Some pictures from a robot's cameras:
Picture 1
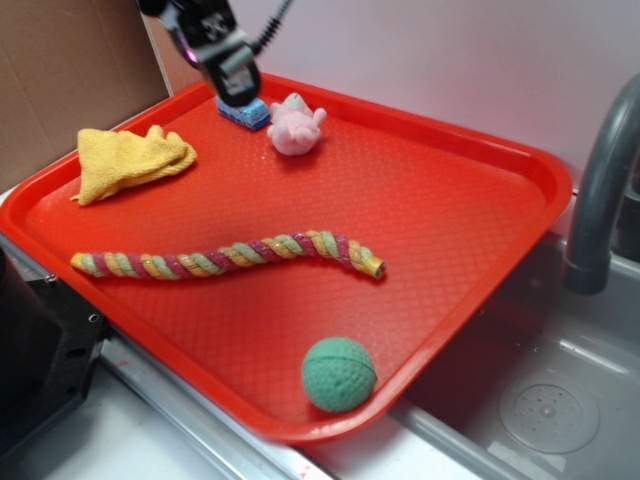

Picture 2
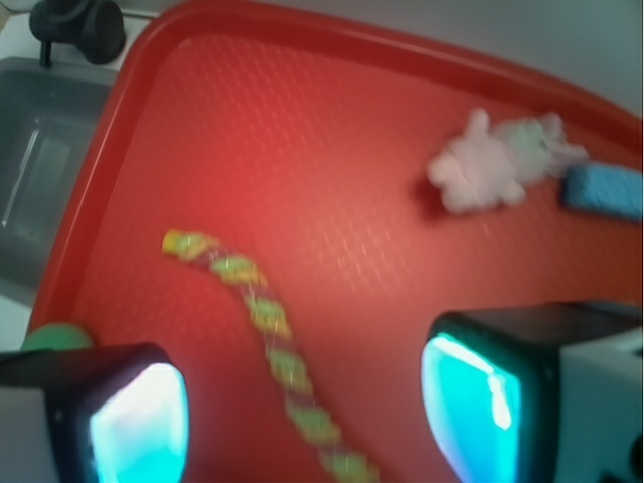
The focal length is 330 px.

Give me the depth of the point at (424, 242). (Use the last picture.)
7.8 in.
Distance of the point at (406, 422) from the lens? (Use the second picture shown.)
7.3 in.
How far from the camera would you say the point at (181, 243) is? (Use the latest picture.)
7.8 in.
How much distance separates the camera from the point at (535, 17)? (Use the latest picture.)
8.4 in.
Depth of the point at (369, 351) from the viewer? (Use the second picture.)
7.5 in.
